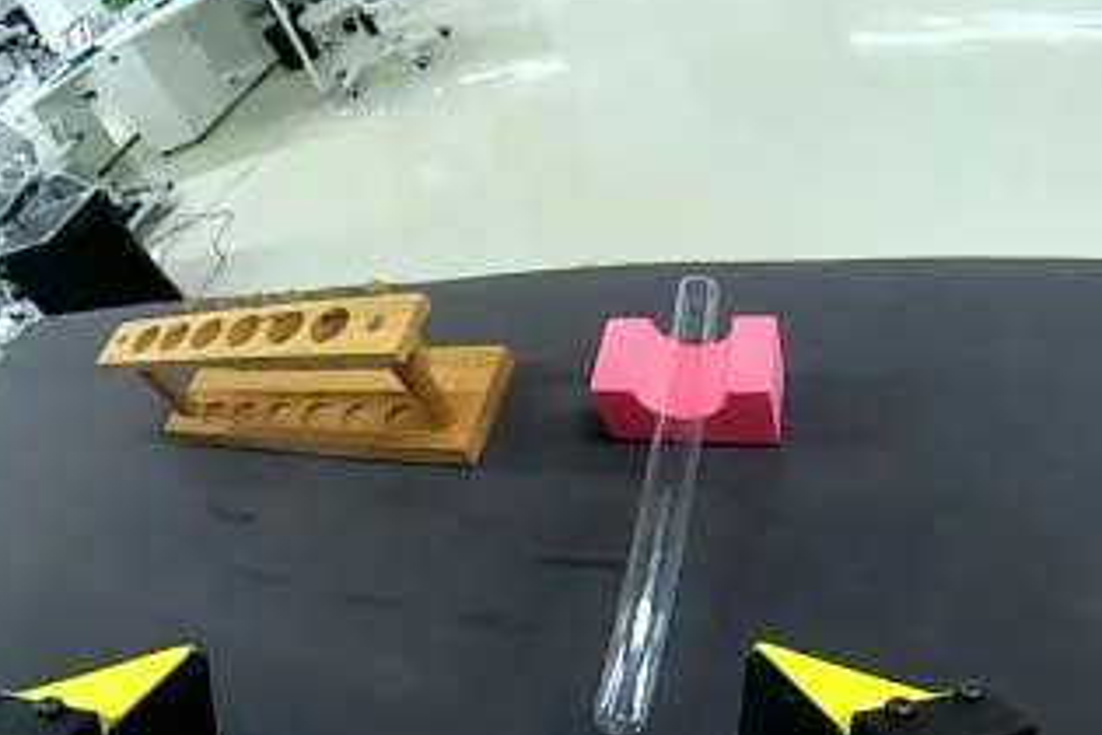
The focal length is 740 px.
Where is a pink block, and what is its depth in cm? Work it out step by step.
Location: (725, 386)
Opposite edges: (592, 381), (781, 381)
Apparent size = 781 - 592 = 189 px
Actual size ≈ 8.1 cm
Depth = focal length * actual size / apparent size = 740 * 8.1 / 189 = 31.7 cm
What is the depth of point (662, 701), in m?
0.255
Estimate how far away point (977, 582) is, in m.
0.231
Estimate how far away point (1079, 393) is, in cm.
25.5
